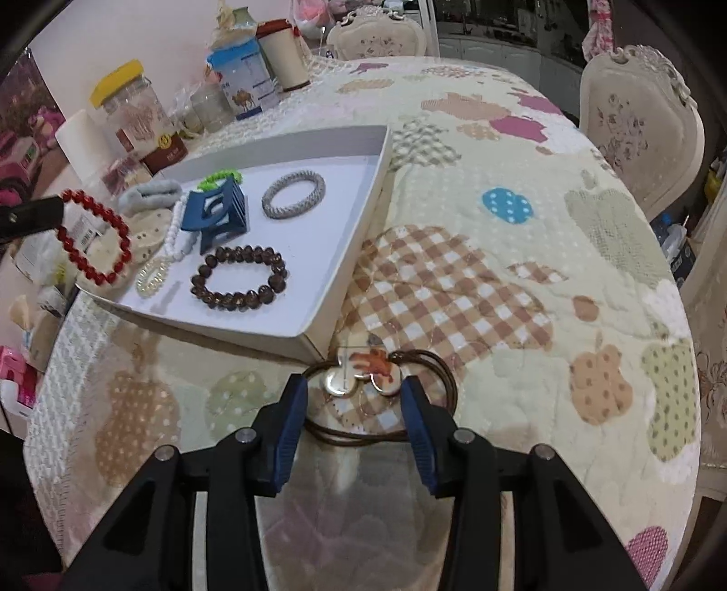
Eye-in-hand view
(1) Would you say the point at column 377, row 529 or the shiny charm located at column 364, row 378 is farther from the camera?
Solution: the shiny charm located at column 364, row 378
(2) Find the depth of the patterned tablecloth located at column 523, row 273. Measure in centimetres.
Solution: 14.3 cm
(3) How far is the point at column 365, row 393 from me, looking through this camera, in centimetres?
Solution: 13.0 cm
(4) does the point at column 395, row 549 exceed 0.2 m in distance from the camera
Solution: nope
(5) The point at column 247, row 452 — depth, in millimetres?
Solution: 70 mm
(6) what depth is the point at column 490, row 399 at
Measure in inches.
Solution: 4.5 in
